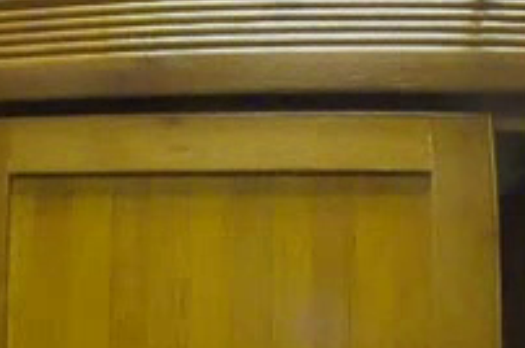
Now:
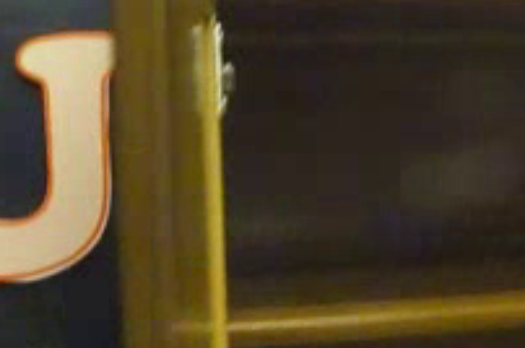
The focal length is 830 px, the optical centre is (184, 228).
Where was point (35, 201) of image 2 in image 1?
out of view
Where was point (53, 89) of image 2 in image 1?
hidden
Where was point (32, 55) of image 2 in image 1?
out of view
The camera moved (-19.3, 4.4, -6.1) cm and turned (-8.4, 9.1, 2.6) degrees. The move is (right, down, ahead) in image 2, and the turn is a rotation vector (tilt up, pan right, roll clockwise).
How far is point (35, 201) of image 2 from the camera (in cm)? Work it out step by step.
Same point in image 1: out of view, so can't triangulate
Depth: about 91.4 cm
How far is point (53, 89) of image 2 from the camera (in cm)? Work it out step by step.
Same point in image 1: hidden, so can't triangulate
Depth: about 90.3 cm
